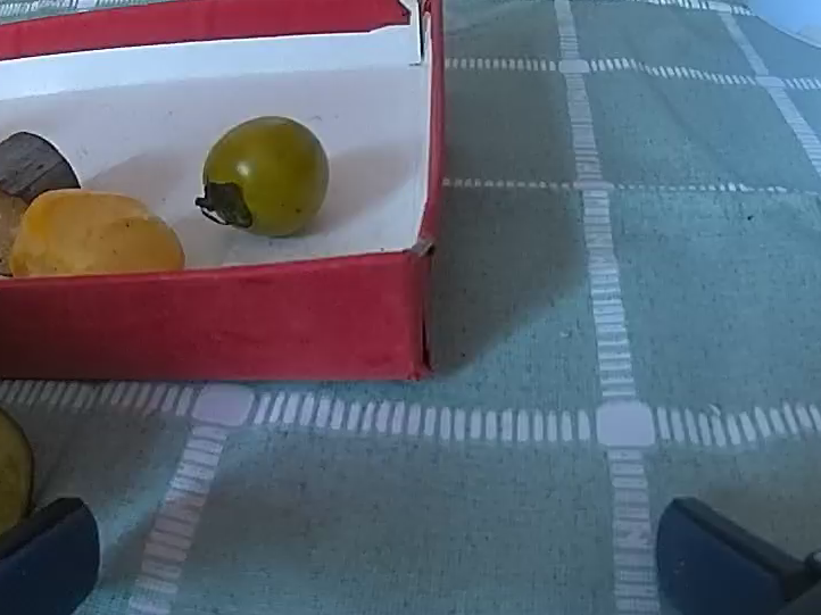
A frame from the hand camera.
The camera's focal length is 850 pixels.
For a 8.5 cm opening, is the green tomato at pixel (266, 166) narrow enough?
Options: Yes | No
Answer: Yes
